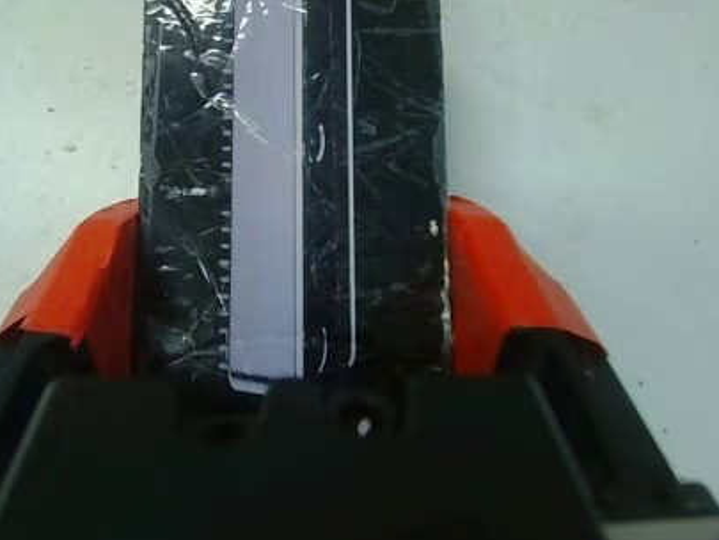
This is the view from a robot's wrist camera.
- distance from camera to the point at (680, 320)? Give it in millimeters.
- 138 mm
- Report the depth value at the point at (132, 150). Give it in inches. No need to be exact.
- 5 in
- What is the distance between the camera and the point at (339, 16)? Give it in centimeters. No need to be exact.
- 11 cm
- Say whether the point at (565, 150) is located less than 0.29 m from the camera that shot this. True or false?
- true
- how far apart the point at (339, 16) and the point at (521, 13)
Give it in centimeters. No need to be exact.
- 8 cm
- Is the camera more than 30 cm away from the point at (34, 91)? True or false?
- false
